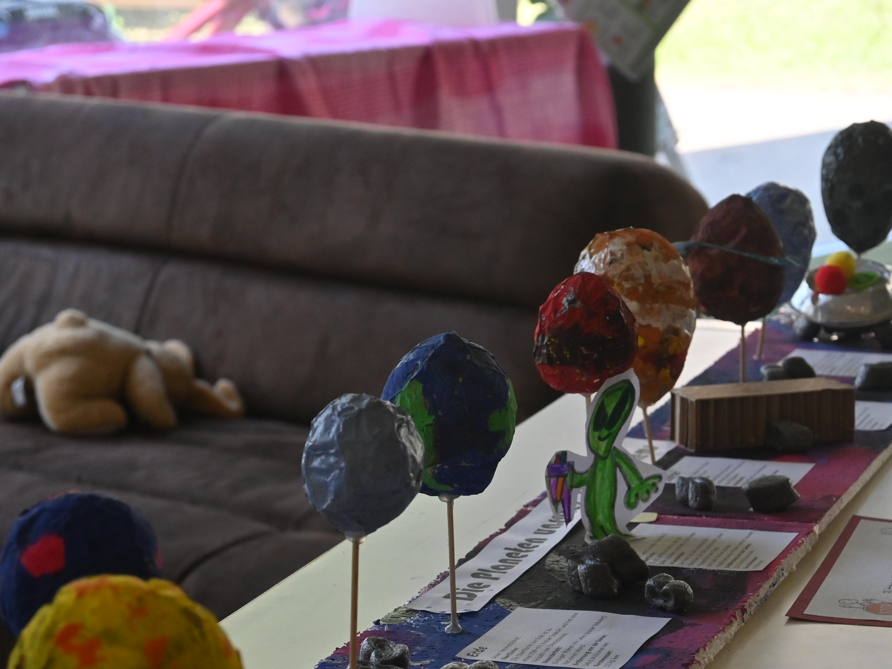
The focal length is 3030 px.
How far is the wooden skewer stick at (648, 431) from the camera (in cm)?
197.3
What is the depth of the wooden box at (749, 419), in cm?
206.9
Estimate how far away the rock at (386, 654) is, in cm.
149.7
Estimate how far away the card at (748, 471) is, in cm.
198.8
